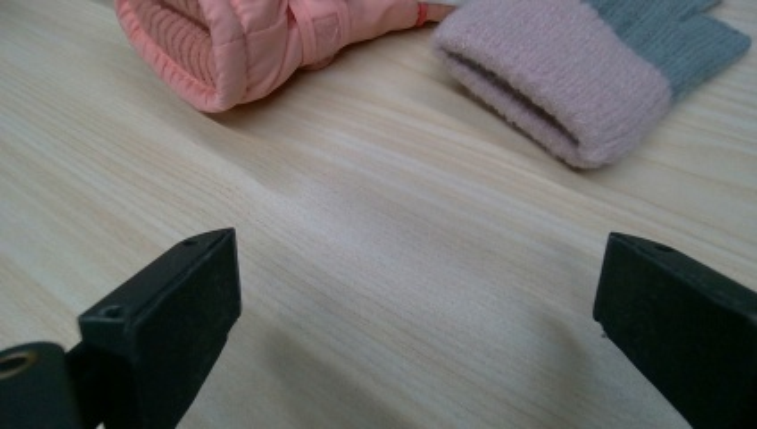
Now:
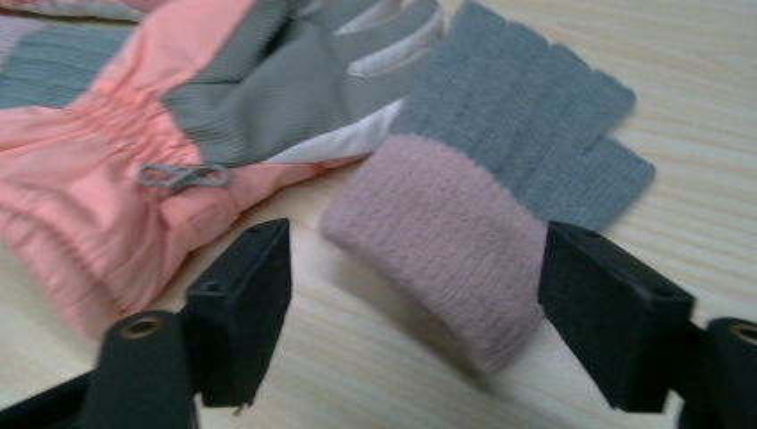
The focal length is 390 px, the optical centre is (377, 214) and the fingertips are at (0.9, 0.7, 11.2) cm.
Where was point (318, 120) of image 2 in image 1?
out of view
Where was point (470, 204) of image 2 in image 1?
[577, 28]
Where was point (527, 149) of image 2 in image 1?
[626, 4]
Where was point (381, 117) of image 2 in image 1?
out of view
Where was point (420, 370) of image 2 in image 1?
[518, 173]
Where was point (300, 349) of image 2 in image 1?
[403, 150]
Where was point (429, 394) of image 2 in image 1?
[526, 190]
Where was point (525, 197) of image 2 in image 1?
[626, 40]
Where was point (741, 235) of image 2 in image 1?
out of view
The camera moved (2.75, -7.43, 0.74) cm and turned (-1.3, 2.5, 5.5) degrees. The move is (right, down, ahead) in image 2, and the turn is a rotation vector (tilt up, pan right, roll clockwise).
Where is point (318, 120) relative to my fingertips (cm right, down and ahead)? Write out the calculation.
Match in image 1: out of view, so can't triangulate
Depth by eye: about 15.5 cm
Right of the camera = (x - centre x) * depth / focal length = (318 - 377) * 15.5 / 390 = -2.3 cm
Down from the camera = (y - centre y) * depth / focal length = (120 - 214) * 15.5 / 390 = -3.7 cm
From the fingertips = (right, down, depth) - fingertips = (-2.3, -3.7, 15.5) - (0.9, 0.7, 11.2) = (-3.2, -4.4, 4.3) cm
If I closed now, would that point be between the fingertips? no
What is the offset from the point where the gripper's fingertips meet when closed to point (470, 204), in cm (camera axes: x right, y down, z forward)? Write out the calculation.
Match in image 1: (577, 28)
Lens distortion: small
Without the rotation = (577, 28) rotated by (1.3, -2.5, -5.5) degrees = (539, 3)
Parallax in y = 3 - 204 = -201 px
Pixels from centre = 3 - 214 = -211 px
Depth = (focal length * move down - pixels from centre * move ahead) / parallax = (390 * (-7.43) - (-211) * 0.74) / (-201) = (-2897.7 - (-156.14)) / (-201) = -2741.56 / (-201) = 13.6 cm
Right of the camera = (x - centre x) * depth / focal length = (470 - 377) * 13.6 / 390 = 3.2 cm
Down from the camera = (y - centre y) * depth / focal length = (204 - 214) * 13.6 / 390 = -0.3 cm
From the fingertips = (right, down, depth) - fingertips = (3.2, -0.3, 13.6) - (0.9, 0.7, 11.2) = (2.3, -1.0, 2.4) cm
If I closed now, would that point be between the fingertips? no
